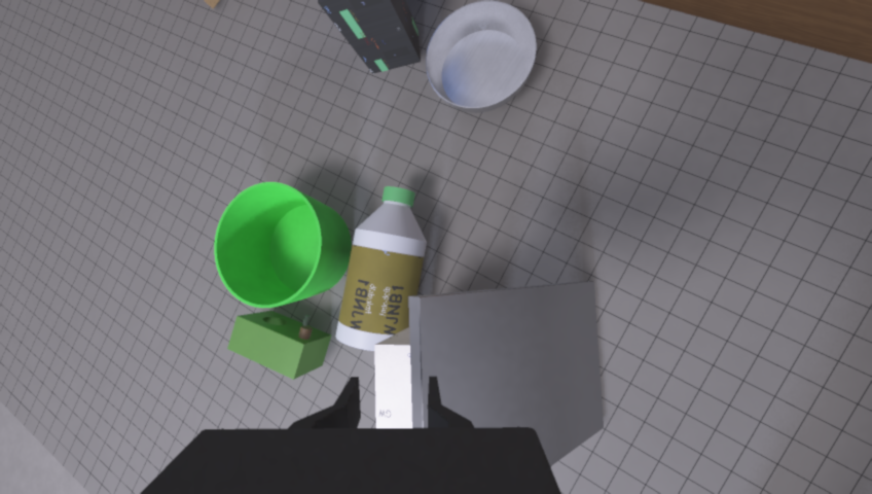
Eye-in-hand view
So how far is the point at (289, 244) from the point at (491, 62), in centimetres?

Around 29.2 cm

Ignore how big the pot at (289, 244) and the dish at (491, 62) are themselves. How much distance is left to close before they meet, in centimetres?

Around 15.7 cm

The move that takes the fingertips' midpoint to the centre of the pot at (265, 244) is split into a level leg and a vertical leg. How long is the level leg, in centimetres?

Around 19.4 cm

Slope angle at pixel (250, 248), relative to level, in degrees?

Around 84°

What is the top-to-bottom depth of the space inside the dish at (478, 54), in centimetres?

Around 2.7 cm

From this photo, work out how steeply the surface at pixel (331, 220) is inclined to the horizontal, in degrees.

Around 84°

